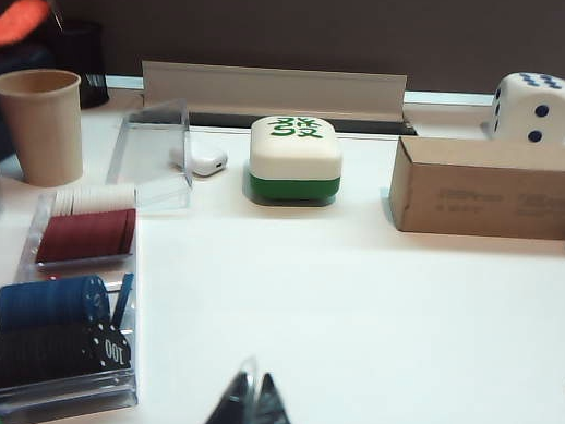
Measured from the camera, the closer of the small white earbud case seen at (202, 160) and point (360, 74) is the small white earbud case seen at (202, 160).
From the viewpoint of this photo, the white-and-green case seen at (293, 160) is 441 millimeters away.
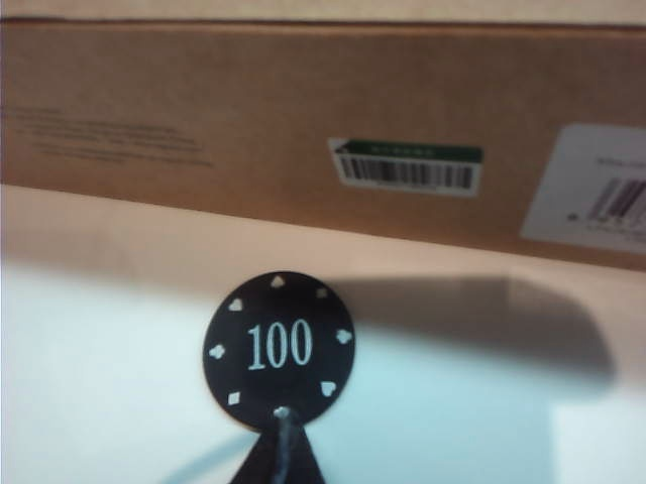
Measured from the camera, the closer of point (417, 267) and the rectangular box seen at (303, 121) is the rectangular box seen at (303, 121).
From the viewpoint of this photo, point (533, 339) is 105 millimeters away.
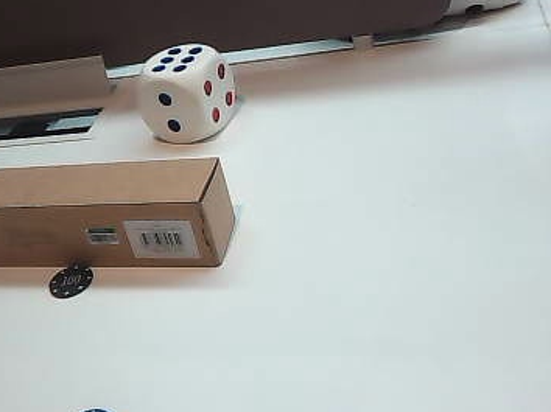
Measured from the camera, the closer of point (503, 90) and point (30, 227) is point (30, 227).
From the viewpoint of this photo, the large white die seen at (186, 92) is 713 millimeters away.
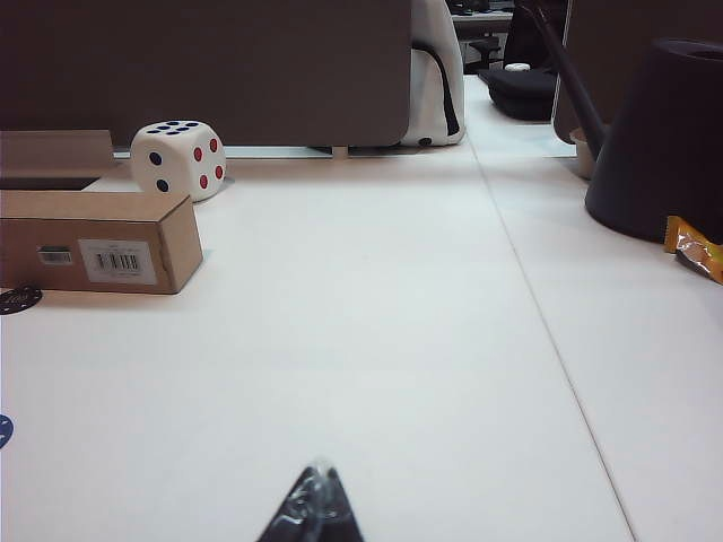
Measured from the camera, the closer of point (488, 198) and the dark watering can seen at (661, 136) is the dark watering can seen at (661, 136).
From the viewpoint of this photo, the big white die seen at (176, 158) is 583 millimeters away.
